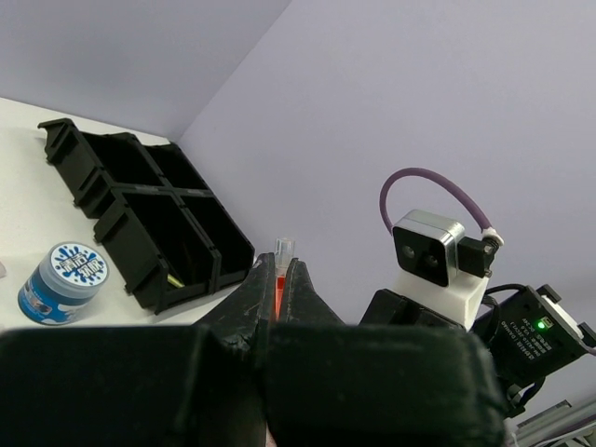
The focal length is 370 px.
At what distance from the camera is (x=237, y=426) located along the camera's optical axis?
0.204ft

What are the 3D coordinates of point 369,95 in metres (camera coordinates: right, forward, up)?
(0.150, 0.767, 0.277)

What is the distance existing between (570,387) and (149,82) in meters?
1.00

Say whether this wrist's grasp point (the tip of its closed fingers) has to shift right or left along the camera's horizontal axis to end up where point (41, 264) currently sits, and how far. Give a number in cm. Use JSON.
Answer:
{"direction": "left", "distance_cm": 25.6}

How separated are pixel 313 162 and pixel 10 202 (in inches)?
21.70

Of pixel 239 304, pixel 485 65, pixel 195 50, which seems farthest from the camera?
pixel 195 50

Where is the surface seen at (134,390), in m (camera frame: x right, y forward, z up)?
(-0.014, 0.031, -0.014)

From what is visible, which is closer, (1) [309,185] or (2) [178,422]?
(2) [178,422]

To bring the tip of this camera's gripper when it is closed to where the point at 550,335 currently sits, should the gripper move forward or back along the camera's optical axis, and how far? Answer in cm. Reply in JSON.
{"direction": "forward", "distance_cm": 9.5}

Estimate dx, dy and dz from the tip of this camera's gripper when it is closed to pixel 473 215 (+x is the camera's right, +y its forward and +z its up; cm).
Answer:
(12.9, 10.6, 2.5)

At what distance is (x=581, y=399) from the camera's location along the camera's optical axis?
0.66m

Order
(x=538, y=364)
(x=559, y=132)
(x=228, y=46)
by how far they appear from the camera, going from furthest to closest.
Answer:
(x=228, y=46), (x=559, y=132), (x=538, y=364)

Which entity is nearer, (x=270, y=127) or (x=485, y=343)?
(x=485, y=343)

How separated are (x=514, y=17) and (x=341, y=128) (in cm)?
36.9

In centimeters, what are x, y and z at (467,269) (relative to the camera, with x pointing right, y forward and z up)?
(10.8, 23.2, -2.7)

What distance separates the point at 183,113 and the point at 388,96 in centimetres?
48.9

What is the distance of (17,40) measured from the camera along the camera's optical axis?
1.755ft

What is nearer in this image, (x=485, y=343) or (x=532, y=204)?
(x=485, y=343)

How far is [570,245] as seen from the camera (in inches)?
25.12

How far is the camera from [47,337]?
0.110 feet

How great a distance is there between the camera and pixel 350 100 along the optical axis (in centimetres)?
78.3

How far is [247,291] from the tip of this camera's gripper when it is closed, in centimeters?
4.6

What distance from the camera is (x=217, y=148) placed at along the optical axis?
3.012 feet

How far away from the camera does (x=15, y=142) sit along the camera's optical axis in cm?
53.6

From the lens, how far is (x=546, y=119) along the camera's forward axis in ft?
2.11

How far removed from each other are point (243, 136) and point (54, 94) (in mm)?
388

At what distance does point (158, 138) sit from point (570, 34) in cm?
86.1
